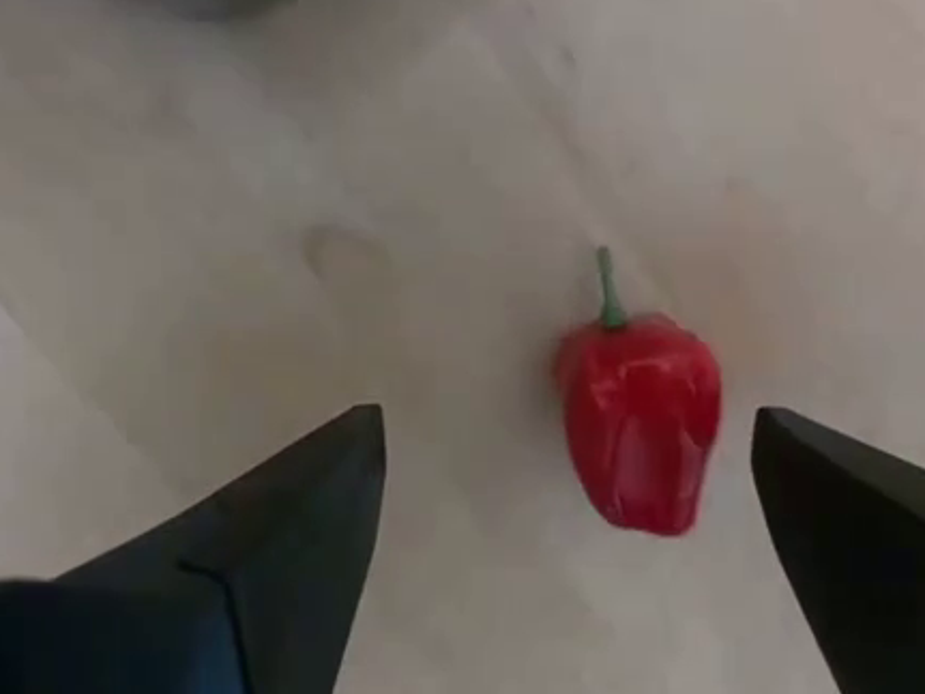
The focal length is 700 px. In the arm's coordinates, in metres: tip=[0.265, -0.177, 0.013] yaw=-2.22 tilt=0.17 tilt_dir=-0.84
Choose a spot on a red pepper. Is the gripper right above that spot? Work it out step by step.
Red pepper: pixel (636, 370)
Going straight down, the gripper lands at: (568, 421)
Gap right in the picture ≈ 0.011 m
Gap up in the picture ≈ 0.009 m
Picture right, in the arm's axes = (cos(yaw), sin(yaw)) = (cos(-2.22), sin(-2.22)) = (-0.605, -0.797)
Picture up, in the arm's axes = (-sin(yaw), cos(yaw)) = (0.797, -0.605)
Move = gap right × picture right + gap up × picture up = 0.011 × (-0.605, -0.797) + 0.009 × (0.797, -0.605) = (0.001, -0.014) m
Target = tip + move = (0.265, -0.177) + (0.001, -0.014) = (0.266, -0.191) m
Length of the move = √(0.001² + (-0.014)²) = 0.014 m
Lined up (within 0.02 m)? 0.014 < 0.02, so yes
